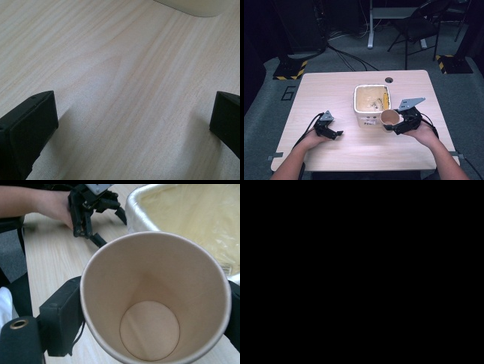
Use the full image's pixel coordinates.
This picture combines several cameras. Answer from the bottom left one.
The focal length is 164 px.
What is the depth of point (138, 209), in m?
0.17
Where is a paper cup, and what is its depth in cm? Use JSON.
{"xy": [154, 296], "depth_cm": 14.6}
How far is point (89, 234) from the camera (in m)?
0.32
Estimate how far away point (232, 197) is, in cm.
22.6
